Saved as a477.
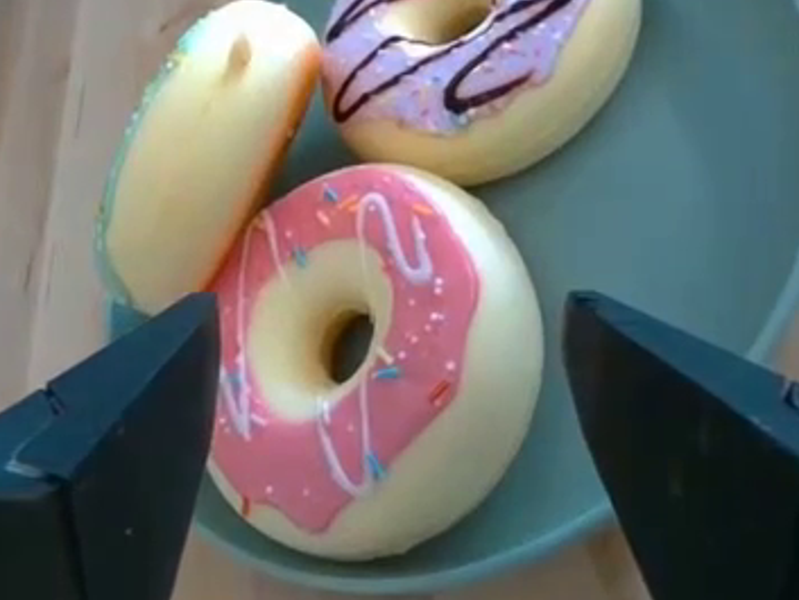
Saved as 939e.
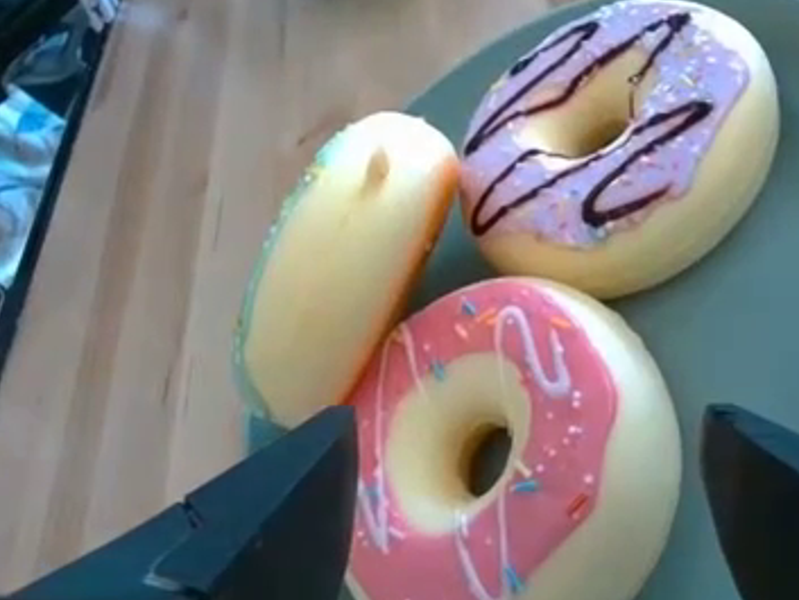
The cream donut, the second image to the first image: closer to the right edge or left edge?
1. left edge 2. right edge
1
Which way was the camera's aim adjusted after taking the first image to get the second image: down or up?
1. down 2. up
2
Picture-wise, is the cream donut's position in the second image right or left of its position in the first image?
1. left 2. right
2
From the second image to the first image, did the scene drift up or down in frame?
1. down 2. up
2
